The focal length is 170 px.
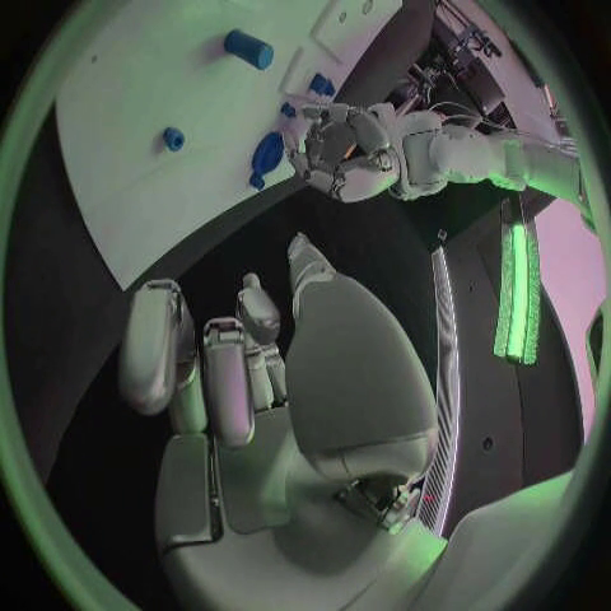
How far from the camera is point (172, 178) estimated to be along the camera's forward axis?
119 millimetres

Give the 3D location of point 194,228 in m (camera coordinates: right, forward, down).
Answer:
(-0.150, 0.203, -0.086)

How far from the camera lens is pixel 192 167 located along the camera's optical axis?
0.13m

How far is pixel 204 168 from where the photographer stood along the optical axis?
14.7cm

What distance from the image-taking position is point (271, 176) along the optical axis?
30.0cm

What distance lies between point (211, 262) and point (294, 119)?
9.97 inches

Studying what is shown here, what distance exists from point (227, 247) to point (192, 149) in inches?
8.71

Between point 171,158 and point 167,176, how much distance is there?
15mm

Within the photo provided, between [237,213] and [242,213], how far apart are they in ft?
0.06

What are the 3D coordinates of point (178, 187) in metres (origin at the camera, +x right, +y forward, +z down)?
(-0.126, 0.133, -0.097)

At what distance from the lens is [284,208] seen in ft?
1.50

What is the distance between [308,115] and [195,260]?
0.895 ft

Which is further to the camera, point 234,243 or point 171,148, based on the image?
point 234,243

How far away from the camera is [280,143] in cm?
21.6

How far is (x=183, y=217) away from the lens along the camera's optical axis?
17.0cm

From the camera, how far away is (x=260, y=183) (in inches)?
9.63

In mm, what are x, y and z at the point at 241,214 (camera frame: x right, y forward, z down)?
(-121, 316, -148)

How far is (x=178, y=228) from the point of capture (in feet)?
0.57

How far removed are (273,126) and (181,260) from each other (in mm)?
213
